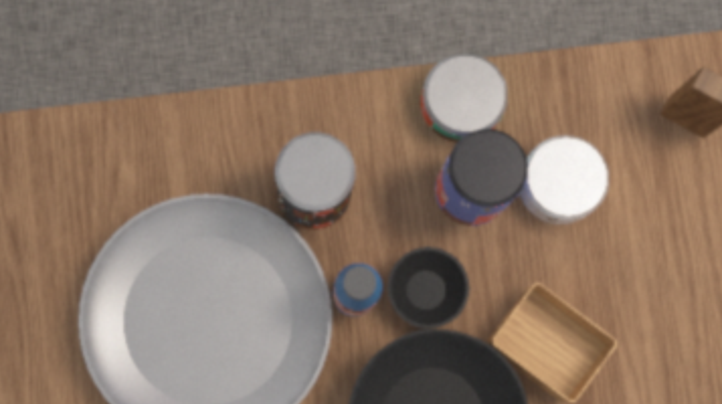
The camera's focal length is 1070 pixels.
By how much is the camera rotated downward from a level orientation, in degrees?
78 deg
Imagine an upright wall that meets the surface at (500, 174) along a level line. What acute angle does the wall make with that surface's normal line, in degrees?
0 deg
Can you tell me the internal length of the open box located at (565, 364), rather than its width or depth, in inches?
4in
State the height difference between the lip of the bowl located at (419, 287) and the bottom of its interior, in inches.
1in
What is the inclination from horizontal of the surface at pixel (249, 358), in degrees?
0 deg
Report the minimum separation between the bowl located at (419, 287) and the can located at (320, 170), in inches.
3in
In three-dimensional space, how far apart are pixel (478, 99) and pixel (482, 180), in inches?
5in
